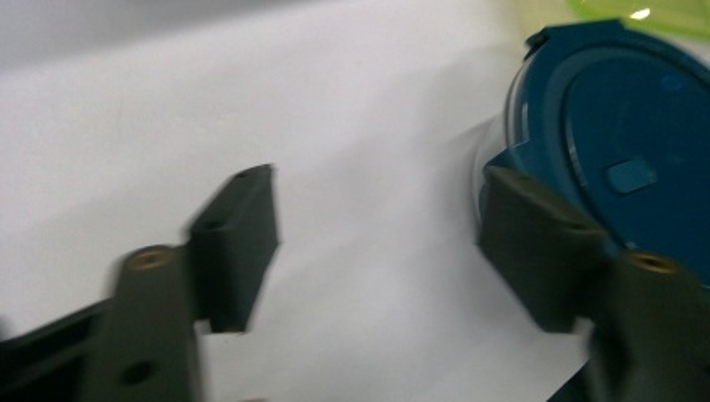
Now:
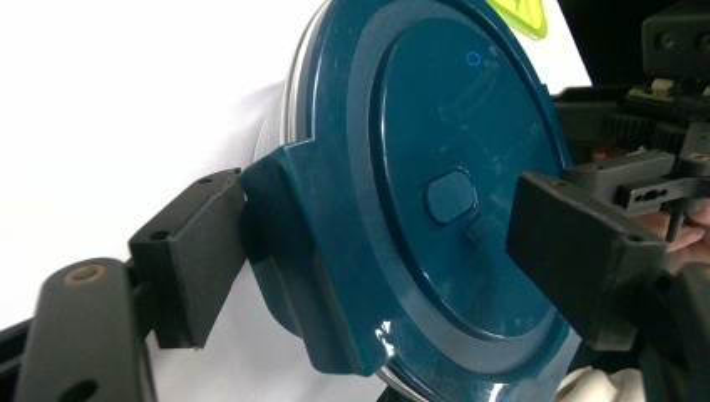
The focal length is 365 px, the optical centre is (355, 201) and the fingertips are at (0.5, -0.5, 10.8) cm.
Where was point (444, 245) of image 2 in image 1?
[625, 207]
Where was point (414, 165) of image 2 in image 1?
[597, 155]
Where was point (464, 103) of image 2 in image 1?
[644, 113]
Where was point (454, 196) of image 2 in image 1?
[633, 176]
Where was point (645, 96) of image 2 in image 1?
out of view
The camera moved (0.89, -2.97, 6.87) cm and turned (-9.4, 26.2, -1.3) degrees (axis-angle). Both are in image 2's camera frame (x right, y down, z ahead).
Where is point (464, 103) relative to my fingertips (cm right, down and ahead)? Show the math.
Match in image 1: (644, 113)
Lens distortion: small, but there's too little parallax to triangulate reliably
Depth ≈ 10.9 cm
Right of the camera = (x − centre x) × depth / focal length = (464 − 355) × 10.9 / 365 = 3.3 cm
Down from the camera = (y − centre y) × depth / focal length = (103 − 201) × 10.9 / 365 = -2.9 cm
From the fingertips = (right, down, depth) − fingertips = (3.3, -2.9, 10.9) − (0.5, -0.5, 10.8) = (2.8, -2.4, 0.1) cm
Between the fingers? no
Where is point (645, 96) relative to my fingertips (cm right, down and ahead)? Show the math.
Match in image 1: out of view, so can't triangulate
Depth ≈ 18.4 cm
Right of the camera ≈ 14.8 cm
Down from the camera ≈ -5.4 cm
From the fingertips = (right, down, depth) − fingertips = (14.8, -5.4, 18.4) − (0.5, -0.5, 10.8) = (14.3, -4.9, 7.6) cm
Between the fingers? no
